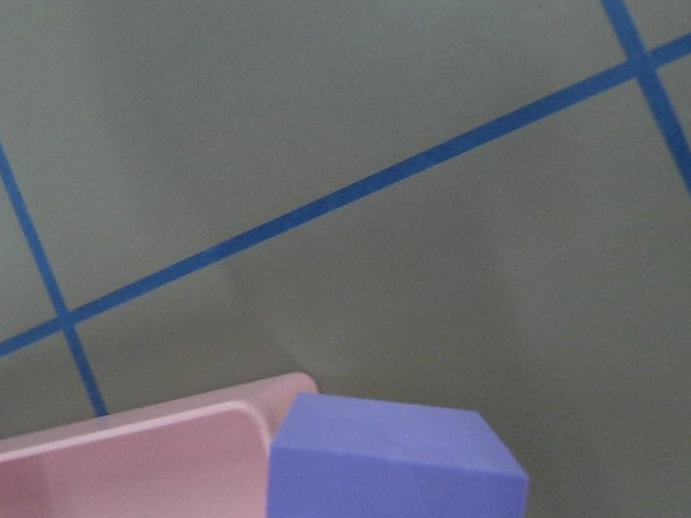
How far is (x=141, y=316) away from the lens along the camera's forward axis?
39.1cm

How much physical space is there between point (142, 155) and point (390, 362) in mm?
209

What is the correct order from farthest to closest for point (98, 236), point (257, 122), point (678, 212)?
point (98, 236) > point (257, 122) > point (678, 212)

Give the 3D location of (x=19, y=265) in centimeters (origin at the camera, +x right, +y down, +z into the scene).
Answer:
(-23.2, 0.5, 41.3)

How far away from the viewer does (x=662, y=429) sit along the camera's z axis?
316 mm

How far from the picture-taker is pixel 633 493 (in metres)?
0.32

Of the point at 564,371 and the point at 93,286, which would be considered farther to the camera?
the point at 93,286

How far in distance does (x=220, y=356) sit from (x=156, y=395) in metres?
0.06

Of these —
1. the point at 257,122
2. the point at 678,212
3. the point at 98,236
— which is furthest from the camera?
the point at 98,236

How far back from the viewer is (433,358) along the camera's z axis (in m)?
0.34

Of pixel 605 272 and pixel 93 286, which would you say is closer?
pixel 605 272

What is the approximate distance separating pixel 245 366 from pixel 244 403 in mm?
111

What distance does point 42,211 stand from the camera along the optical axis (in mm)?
405

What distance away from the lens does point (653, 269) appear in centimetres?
31.3

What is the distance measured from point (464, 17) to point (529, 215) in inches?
4.61

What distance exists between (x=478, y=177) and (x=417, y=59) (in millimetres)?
77

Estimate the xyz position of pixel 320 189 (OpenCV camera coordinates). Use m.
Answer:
(-0.015, -0.042, 0.355)

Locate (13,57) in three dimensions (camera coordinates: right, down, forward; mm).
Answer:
(-233, -141, 405)

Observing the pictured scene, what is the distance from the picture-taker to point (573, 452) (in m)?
0.33

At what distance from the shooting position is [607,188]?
0.32 m

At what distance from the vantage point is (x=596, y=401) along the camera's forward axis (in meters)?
0.32

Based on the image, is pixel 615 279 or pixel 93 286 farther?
pixel 93 286

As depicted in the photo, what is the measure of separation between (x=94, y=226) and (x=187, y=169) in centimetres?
8.0
